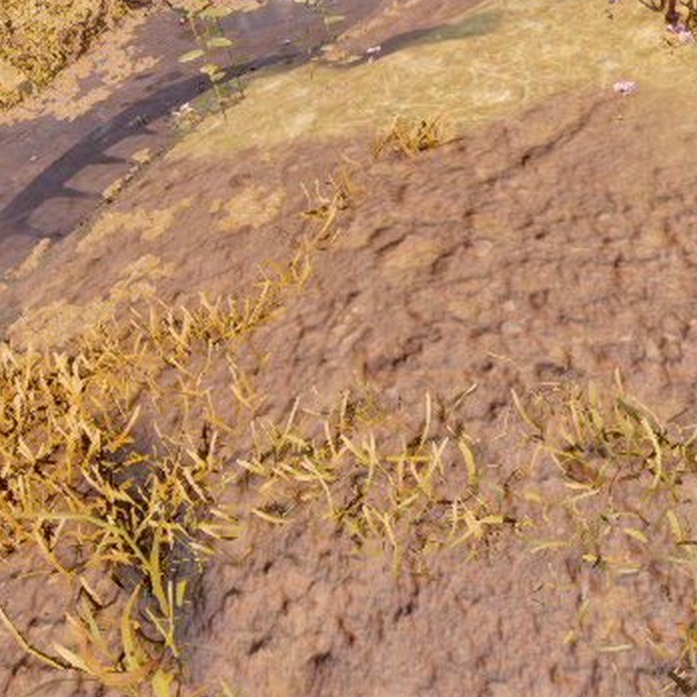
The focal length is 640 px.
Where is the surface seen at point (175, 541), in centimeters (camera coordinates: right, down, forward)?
(-116, 126, 427)

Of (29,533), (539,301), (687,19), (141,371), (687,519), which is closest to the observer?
(687,519)

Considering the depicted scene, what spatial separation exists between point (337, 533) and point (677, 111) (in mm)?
5117

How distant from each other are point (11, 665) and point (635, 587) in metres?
3.62

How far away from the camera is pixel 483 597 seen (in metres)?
3.66

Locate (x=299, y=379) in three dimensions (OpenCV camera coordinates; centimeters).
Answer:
(-40, 22, 498)

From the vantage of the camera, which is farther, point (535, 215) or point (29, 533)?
point (535, 215)

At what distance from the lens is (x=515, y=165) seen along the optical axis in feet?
20.4

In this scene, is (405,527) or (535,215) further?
(535,215)

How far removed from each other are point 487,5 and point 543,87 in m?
2.97

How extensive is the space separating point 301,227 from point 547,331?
2.69 meters

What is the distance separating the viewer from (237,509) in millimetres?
4333

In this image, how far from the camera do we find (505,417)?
13.8 feet

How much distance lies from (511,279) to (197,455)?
9.10 feet

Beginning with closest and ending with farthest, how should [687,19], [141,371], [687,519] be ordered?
[687,519], [141,371], [687,19]

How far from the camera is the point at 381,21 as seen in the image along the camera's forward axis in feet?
34.5

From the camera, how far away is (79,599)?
412 cm

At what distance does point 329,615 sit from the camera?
3.75m

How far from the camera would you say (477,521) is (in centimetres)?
364

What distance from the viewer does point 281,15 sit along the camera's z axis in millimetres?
12439

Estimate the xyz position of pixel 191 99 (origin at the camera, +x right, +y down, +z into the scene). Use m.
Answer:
(-2.76, -4.36, 10.59)

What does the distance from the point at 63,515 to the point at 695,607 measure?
330 cm

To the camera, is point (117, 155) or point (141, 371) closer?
point (141, 371)
